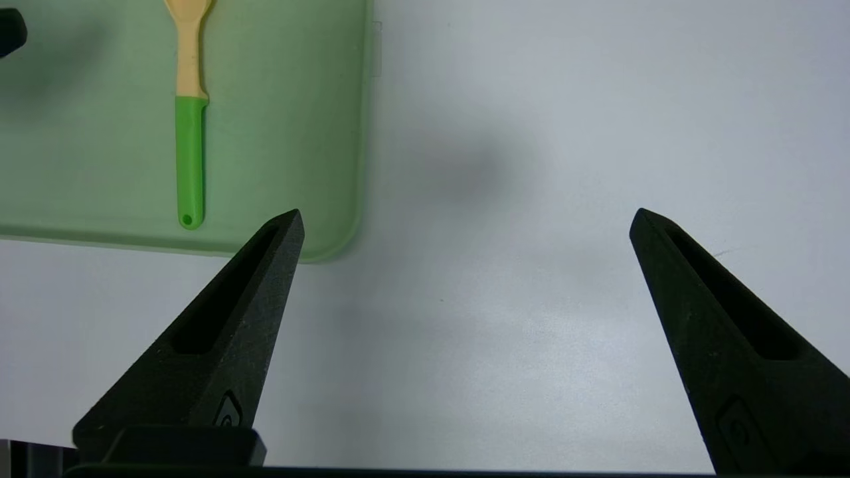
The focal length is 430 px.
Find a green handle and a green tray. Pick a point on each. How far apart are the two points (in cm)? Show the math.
Green handle: pixel (190, 105), depth ≈ 24.5 cm
Green tray: pixel (87, 78), depth ≈ 26.4 cm
Gap across the image ≈ 7.8 cm
Depth gap = 26.4 − 24.5 = 1.9 cm
Total distance = √(gap across the image² + depth gap²) = √(7.8² + 1.9²) = 8.0 cm
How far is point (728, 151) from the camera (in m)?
0.232
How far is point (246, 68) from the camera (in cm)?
25.3
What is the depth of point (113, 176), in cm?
26.8
